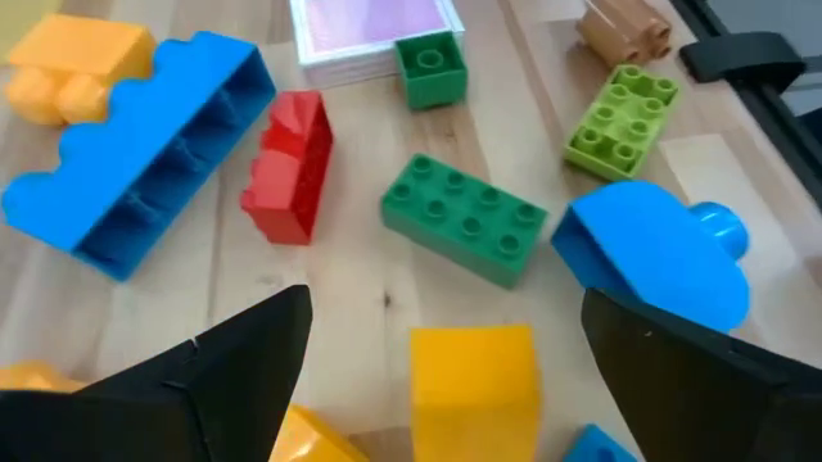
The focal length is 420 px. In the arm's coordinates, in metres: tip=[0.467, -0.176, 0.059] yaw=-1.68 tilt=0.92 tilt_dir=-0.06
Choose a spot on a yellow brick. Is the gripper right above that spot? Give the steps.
Yellow brick: pixel (473, 385)
Spot straight below the gripper: (451, 314)
Error right in the picture ≈ 0.005 m
Error up in the picture ≈ -0.019 m
Picture right, in the arm's axes = (cos(yaw), sin(yaw)) = (cos(-1.68), sin(-1.68)) = (-0.109, -0.994)
Picture up, in the arm's axes = (-sin(yaw), cos(yaw)) = (0.994, -0.109)
Move = error right * picture right + error up * picture up = 0.005 * (-0.109, -0.994) + (-0.019) * (0.994, -0.109) = (-0.019, -0.003) m
Target = tip + move = (0.467, -0.176) + (-0.019, -0.003) = (0.448, -0.179) m
Length of the move = sqrt((-0.019)^2 + (-0.003)^2) = 0.019 m
Lined up (within 0.02 m)? 0.019 < 0.02, so yes
